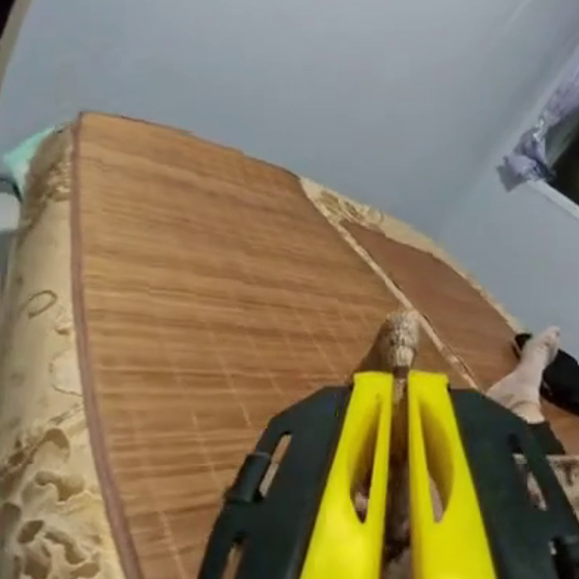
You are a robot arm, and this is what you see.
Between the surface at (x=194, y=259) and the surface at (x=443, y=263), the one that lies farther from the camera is the surface at (x=443, y=263).
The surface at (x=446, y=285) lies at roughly 1.5m from the camera.
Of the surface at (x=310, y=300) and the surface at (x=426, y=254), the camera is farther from the surface at (x=426, y=254).
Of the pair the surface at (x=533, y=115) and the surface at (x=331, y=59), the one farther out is the surface at (x=533, y=115).
